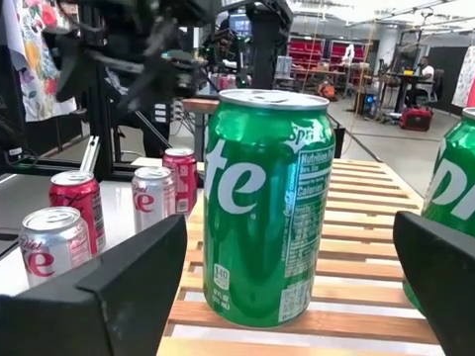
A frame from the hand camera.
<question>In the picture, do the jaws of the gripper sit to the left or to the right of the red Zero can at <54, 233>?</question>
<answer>Right</answer>
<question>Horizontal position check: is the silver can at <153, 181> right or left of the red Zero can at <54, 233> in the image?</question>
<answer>Right</answer>
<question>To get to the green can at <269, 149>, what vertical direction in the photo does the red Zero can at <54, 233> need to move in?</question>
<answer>Up</answer>
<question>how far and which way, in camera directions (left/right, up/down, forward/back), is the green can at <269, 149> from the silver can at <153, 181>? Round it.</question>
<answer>17 cm to the right, 2 cm up, 35 cm back</answer>
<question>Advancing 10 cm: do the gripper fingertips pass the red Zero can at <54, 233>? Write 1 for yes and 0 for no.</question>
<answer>0</answer>
